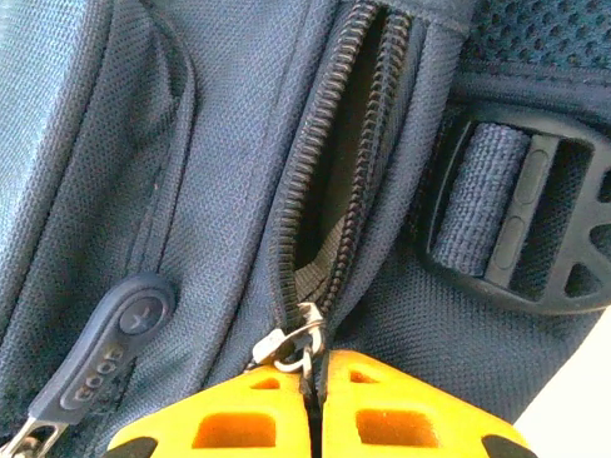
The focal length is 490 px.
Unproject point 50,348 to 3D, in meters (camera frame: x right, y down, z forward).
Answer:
(-0.060, 0.028, 0.119)

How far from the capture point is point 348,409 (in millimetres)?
71

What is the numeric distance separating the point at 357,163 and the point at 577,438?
0.11 metres

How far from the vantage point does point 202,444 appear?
0.07 metres

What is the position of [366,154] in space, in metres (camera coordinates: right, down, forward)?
(0.011, -0.014, 0.091)

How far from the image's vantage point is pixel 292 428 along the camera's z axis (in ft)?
0.22

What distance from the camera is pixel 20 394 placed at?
0.12 metres

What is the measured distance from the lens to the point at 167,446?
2.49 inches

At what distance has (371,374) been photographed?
8.2cm

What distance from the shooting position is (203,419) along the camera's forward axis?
70 millimetres

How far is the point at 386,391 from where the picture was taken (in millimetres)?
76

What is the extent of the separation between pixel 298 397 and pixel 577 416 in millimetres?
107

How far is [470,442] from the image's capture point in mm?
63

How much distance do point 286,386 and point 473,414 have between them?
29mm

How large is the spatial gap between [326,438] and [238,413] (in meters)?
0.01

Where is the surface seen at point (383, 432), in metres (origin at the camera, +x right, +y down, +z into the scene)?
(0.012, 0.031, 0.075)
